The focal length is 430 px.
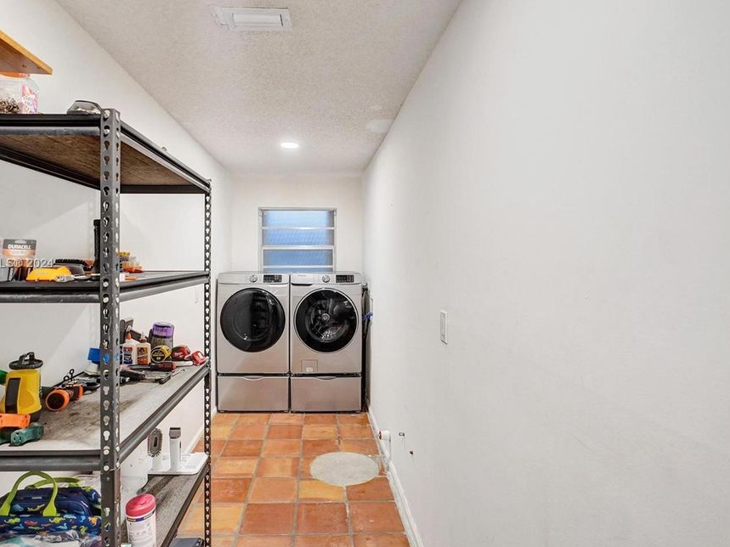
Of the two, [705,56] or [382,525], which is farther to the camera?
[382,525]

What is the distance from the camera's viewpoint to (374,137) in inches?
129

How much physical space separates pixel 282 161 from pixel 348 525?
3054mm

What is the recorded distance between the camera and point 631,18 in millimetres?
747

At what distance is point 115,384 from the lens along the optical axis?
98cm

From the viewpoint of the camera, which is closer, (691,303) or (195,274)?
(691,303)

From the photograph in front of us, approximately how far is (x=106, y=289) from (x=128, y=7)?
1.16 metres

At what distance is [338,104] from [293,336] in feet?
7.36

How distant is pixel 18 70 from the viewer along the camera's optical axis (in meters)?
1.00

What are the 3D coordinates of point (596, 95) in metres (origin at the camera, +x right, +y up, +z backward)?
(0.43, 0.34, -0.84)

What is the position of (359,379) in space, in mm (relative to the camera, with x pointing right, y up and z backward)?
(-71, -1000, -4083)

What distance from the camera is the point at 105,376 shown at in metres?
0.97

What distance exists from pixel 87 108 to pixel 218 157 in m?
2.95

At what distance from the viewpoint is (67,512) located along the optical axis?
3.68 feet

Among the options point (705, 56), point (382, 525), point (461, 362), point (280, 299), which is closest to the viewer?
point (705, 56)

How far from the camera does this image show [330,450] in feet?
10.7

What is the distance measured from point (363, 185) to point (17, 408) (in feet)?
12.9

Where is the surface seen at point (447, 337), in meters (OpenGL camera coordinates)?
(0.32, -0.25, -1.72)

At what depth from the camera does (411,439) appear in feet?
7.76

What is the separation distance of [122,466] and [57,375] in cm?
46

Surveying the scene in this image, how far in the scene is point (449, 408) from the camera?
67.8 inches

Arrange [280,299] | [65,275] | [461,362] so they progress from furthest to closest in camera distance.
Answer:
[280,299], [461,362], [65,275]
